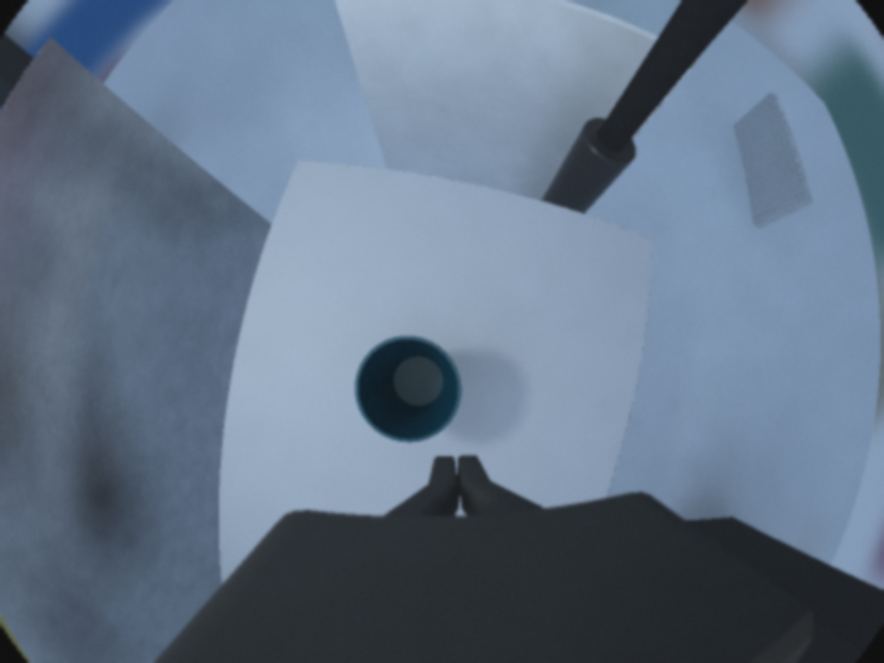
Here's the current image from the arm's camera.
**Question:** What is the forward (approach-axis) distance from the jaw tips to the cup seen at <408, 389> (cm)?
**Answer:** About 24 centimetres.

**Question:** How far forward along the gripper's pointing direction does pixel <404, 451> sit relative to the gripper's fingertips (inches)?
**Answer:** About 9 inches.

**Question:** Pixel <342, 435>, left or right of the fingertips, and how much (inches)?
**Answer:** Left by 5 inches.

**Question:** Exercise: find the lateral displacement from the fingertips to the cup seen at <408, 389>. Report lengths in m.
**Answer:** Left by 0.04 metres.

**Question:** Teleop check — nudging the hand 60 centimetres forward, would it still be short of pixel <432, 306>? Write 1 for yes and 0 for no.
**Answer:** 0

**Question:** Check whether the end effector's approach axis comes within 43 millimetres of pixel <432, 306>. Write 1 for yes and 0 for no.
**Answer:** 0

